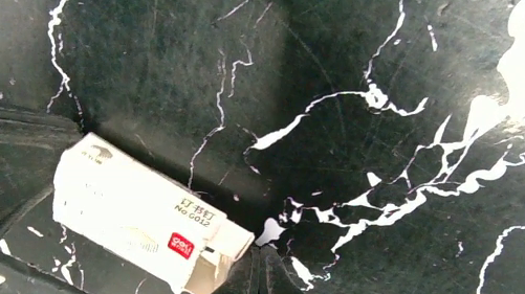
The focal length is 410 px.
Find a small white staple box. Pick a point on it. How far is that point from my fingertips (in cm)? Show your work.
Where the fingertips would meet: at (260, 257), depth ≈ 14.9 cm
Small white staple box: at (125, 206), depth ≈ 12.9 cm
Ahead = object depth − fingertip depth = 12.9 − 14.9 = -2.0 cm
Right of the fingertips ≈ -4.2 cm
Down from the fingertips ≈ -1.9 cm
Straight-line distance = √(ahead² + right² + down²) = √((-2.0)² + (-4.2)² + (-1.9)²) = 5.0 cm
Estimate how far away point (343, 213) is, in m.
0.13
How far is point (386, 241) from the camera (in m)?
0.14
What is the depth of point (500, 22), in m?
0.09
